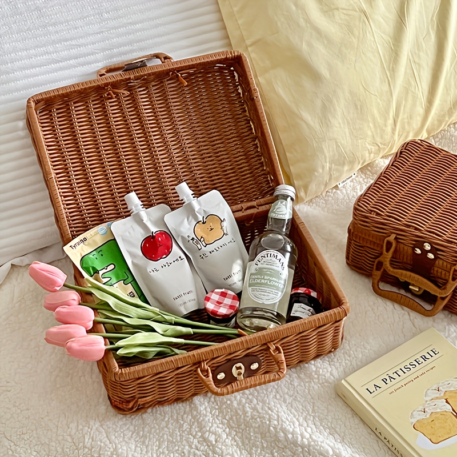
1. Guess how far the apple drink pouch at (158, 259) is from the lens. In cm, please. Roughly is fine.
It's roughly 101 cm from the lens.
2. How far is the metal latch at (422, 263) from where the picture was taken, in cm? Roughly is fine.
Its depth is about 98 cm.
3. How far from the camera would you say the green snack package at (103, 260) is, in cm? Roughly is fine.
About 100 cm.
